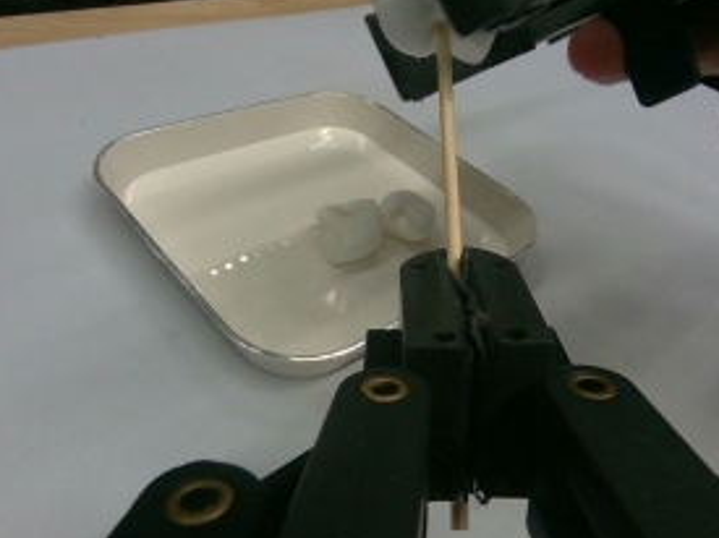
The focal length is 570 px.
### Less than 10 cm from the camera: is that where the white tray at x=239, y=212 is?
No.

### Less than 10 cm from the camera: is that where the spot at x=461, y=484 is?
Yes.

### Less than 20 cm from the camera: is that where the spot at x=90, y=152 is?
No.

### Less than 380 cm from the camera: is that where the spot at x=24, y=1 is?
Yes.

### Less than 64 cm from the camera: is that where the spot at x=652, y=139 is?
Yes.

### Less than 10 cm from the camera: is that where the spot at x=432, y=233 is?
No.

